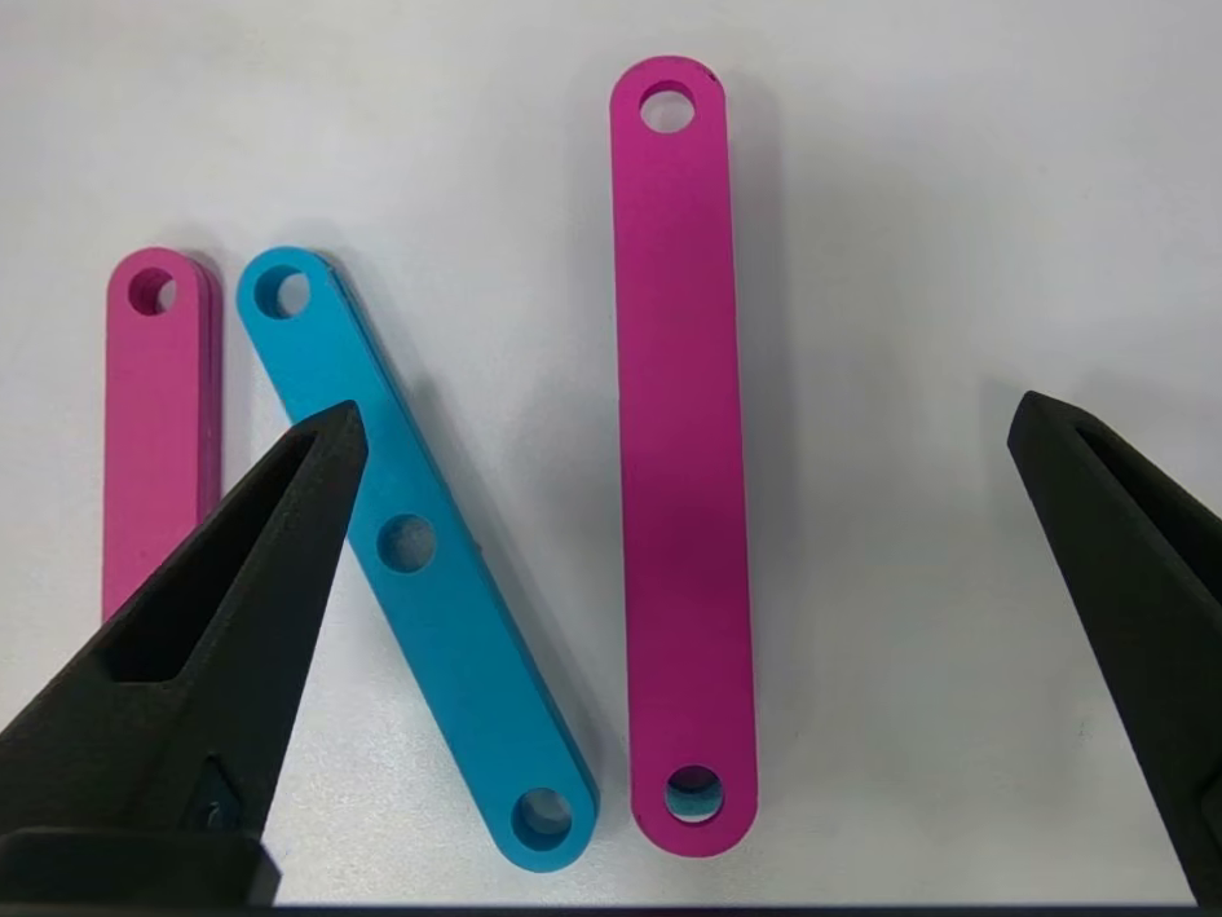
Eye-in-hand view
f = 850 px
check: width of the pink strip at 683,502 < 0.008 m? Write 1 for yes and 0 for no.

0

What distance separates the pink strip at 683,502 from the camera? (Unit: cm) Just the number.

14

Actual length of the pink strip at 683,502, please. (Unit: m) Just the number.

0.13

